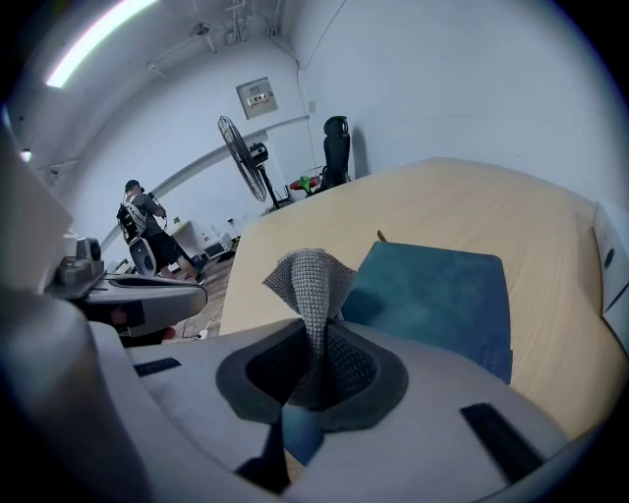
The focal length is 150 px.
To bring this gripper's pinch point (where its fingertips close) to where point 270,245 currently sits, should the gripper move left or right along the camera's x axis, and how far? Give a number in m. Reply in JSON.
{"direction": "left", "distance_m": 0.083}

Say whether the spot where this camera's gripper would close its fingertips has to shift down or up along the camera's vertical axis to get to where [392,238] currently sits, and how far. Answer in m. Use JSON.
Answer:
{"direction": "up", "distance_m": 0.065}

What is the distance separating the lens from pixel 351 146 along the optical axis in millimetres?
1391

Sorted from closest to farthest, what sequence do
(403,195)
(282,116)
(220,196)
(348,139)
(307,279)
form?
1. (307,279)
2. (403,195)
3. (348,139)
4. (282,116)
5. (220,196)

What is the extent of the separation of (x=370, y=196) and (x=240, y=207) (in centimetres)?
229.2

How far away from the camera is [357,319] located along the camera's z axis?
0.120 m

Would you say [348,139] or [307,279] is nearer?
[307,279]

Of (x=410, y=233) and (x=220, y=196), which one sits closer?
(x=410, y=233)

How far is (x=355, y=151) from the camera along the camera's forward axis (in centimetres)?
136.9

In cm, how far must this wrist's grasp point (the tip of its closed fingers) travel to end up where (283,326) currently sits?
2.8

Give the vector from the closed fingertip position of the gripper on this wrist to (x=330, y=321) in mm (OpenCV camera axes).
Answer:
(17, -5, -18)

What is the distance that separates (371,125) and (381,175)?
35.74 inches

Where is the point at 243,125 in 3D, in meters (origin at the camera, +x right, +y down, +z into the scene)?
(-0.964, -1.640, 1.569)

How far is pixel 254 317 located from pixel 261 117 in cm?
240.3

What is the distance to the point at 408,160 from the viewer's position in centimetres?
85.5

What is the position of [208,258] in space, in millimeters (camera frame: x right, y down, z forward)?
(-1853, 214, 2291)

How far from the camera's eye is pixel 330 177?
4.265 ft

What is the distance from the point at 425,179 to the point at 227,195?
2421 millimetres

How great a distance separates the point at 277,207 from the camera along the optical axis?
132.5cm

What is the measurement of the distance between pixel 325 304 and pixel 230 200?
2.489 meters

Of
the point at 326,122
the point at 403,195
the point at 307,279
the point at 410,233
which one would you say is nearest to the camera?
the point at 307,279

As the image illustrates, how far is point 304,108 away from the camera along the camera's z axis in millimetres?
1631

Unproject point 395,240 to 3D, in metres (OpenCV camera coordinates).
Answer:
(0.114, -0.009, 0.195)

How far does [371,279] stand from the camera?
5.56 inches

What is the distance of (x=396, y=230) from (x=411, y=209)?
0.259 feet

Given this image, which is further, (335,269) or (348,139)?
(348,139)

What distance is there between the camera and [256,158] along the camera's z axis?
1012 mm
